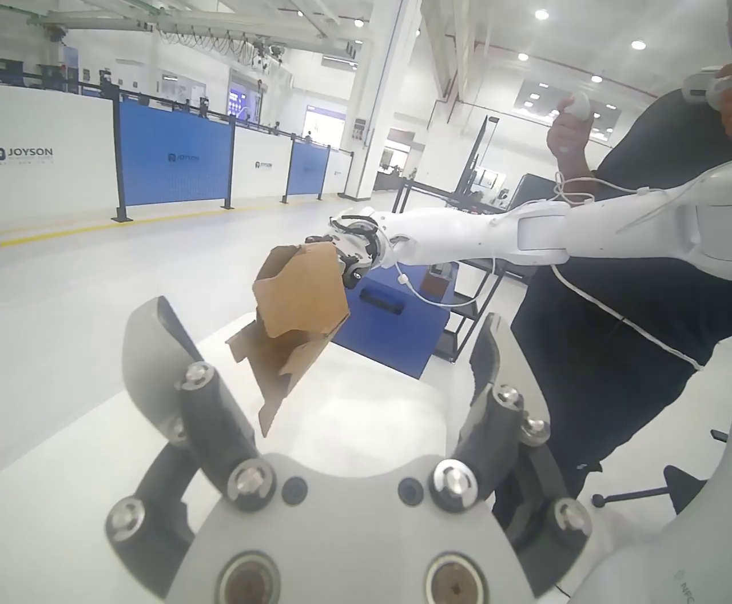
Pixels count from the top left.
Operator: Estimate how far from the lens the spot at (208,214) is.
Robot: 3488 millimeters
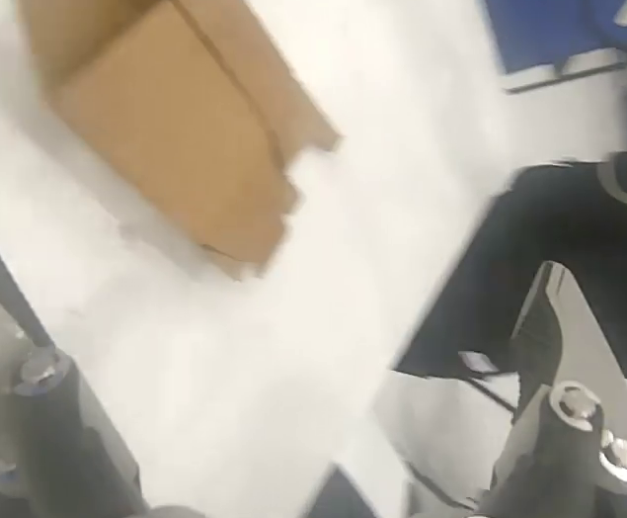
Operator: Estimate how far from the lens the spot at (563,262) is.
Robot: 747 millimeters
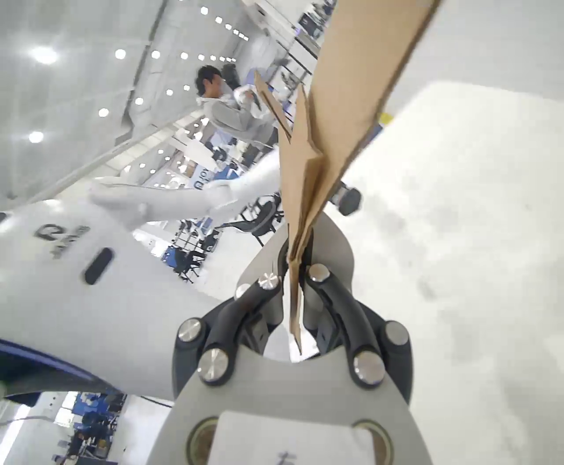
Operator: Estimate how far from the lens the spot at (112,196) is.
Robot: 447 millimeters
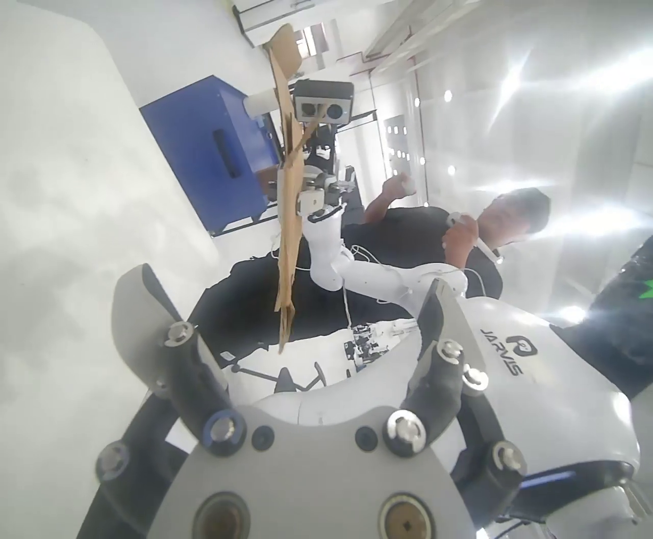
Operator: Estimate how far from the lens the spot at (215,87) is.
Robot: 661 millimeters
